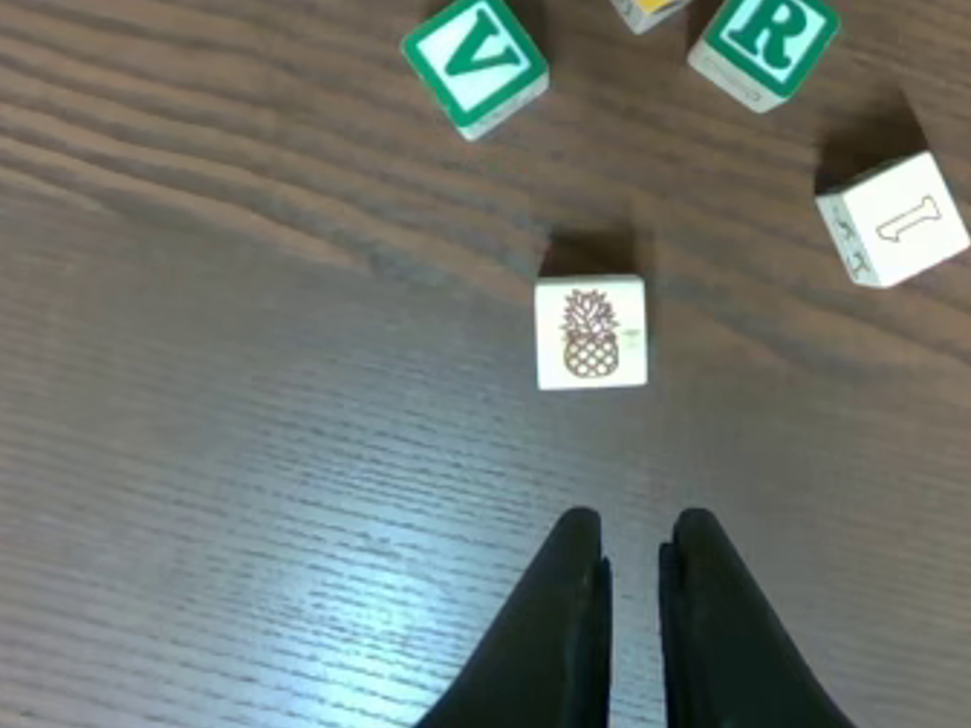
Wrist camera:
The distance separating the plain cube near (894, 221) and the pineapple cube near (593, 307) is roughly 8.9 cm.
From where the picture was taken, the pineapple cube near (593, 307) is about 25.9 cm away.
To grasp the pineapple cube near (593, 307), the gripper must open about 2.9 cm.
